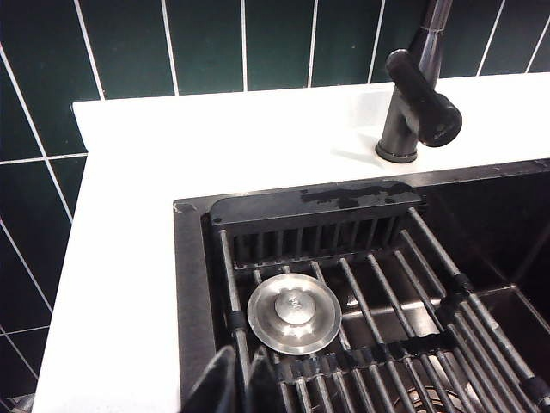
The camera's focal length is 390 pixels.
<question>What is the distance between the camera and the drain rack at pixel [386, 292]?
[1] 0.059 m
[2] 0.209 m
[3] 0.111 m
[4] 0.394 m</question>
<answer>4</answer>
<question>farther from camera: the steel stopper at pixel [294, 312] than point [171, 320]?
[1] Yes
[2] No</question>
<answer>1</answer>
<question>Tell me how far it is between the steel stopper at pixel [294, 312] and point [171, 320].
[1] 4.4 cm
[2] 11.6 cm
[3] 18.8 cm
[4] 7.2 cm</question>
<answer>2</answer>
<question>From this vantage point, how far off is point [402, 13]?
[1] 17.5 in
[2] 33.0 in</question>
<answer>1</answer>
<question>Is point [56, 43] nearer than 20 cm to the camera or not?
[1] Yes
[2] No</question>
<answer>2</answer>
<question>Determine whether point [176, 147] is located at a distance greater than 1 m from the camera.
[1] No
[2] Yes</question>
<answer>1</answer>
